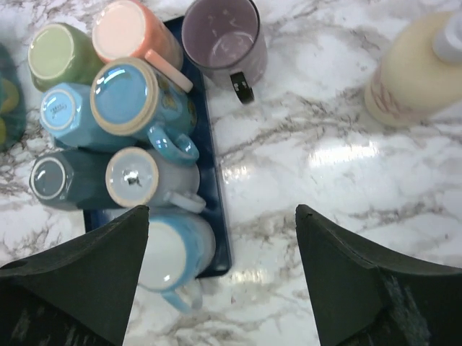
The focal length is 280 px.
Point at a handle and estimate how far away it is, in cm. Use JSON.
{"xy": [153, 58], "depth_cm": 32.8}
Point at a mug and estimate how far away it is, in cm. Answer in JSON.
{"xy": [135, 102], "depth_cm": 29.0}
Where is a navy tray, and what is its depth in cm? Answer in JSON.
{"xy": [95, 219], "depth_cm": 42.7}
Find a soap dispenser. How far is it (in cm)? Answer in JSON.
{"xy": [416, 81], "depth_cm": 22.6}
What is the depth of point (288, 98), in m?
0.367
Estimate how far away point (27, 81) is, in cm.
47.0
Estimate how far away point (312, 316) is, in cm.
35.2
